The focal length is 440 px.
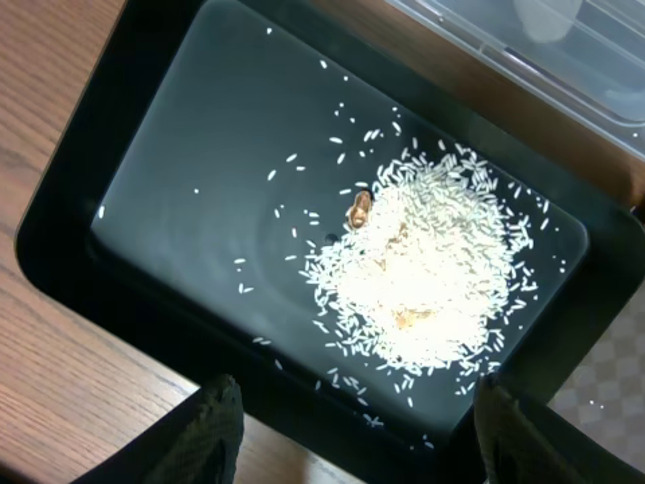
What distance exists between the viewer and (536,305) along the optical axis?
0.790 feet

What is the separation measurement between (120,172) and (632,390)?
0.323 metres

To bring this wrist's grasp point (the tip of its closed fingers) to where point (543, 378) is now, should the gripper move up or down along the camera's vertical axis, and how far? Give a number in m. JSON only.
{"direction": "down", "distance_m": 0.038}

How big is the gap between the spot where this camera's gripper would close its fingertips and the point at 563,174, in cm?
15.7

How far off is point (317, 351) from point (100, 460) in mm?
165

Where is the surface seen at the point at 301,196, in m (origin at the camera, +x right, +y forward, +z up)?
(-0.011, 0.245, 0.025)

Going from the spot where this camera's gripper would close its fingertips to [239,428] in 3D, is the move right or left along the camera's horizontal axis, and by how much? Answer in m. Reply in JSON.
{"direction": "left", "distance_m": 0.024}

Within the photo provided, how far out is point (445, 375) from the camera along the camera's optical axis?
0.832 feet

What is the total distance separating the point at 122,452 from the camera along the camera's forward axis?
6.3cm

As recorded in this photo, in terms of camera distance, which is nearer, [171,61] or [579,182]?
[579,182]

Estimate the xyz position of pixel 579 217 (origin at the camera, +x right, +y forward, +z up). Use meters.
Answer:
(0.139, 0.226, 0.013)

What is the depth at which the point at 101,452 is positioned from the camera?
29.1 cm

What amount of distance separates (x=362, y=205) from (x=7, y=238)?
0.701 ft

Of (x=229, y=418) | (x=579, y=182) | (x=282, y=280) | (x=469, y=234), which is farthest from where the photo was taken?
(x=282, y=280)

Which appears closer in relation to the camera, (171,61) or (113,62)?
(113,62)

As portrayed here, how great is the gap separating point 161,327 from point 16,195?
0.386 feet

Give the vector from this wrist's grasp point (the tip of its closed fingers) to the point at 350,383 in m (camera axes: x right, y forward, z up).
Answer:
(0.011, 0.167, -0.051)

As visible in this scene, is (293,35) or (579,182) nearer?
(579,182)

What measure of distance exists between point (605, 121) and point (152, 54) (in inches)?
9.35

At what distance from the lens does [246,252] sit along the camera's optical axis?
0.255 metres

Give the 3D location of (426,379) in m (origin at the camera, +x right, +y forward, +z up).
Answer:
(0.062, 0.255, -0.082)

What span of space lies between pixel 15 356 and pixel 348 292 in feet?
0.706

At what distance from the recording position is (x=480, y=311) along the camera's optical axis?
24.3cm

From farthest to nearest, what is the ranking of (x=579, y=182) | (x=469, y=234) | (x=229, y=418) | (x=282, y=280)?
1. (x=282, y=280)
2. (x=469, y=234)
3. (x=579, y=182)
4. (x=229, y=418)

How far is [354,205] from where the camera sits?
241mm

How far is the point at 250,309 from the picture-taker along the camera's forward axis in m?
0.261

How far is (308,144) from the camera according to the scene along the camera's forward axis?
240 millimetres
